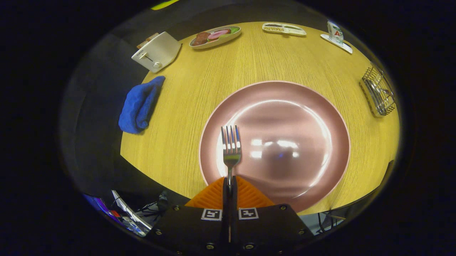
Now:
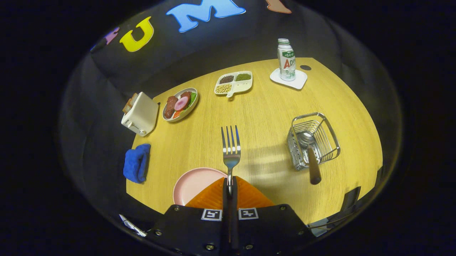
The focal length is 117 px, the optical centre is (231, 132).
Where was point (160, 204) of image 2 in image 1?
[164, 164]
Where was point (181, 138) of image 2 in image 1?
[219, 61]
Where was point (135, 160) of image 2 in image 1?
[138, 94]
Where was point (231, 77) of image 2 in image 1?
[279, 25]
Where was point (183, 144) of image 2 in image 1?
[223, 66]
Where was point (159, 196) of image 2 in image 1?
[165, 150]
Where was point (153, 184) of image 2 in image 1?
[157, 132]
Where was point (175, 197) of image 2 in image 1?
[203, 144]
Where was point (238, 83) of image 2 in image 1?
[288, 29]
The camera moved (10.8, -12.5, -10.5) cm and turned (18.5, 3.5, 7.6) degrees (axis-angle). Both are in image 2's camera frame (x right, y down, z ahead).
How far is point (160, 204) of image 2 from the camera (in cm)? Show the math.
In image 1: (164, 164)
Lens distortion: too large to triangulate
Estimated depth ≈ 25.3 cm
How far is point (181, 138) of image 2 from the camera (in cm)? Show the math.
In image 1: (219, 61)
Lens distortion: too large to triangulate
Estimated depth ≈ 37.2 cm
